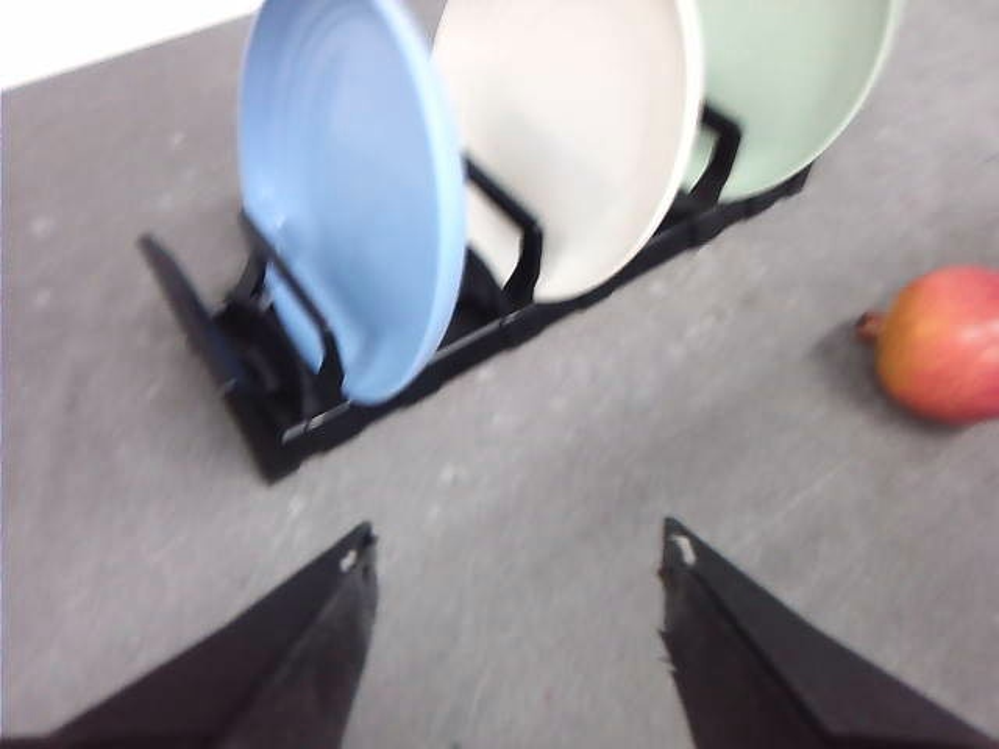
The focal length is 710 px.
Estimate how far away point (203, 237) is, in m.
0.488
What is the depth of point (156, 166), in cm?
53.6
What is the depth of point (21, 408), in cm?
39.9
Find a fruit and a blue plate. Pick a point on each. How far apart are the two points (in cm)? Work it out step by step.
Fruit: at (934, 339), depth ≈ 35.0 cm
Blue plate: at (351, 178), depth ≈ 37.4 cm
Gap across the image ≈ 30.4 cm
Depth gap = 37.4 − 35.0 = 2.4 cm
Straight-line distance = √(gap across the image² + depth gap²) = √(30.4² + 2.4²) = 30.5 cm
